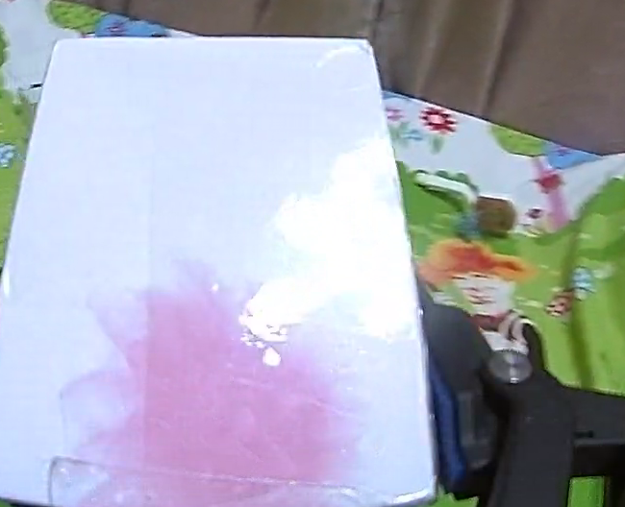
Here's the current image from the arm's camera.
What distance separates pixel (5, 189) from the camera?
48.5cm.
What distance separates pixel (118, 228) from the camera?
9.1cm.
What distance separates pixel (372, 411) from the camera?
8.5cm.
What distance separates pixel (507, 60) from the camera?
65.9cm.
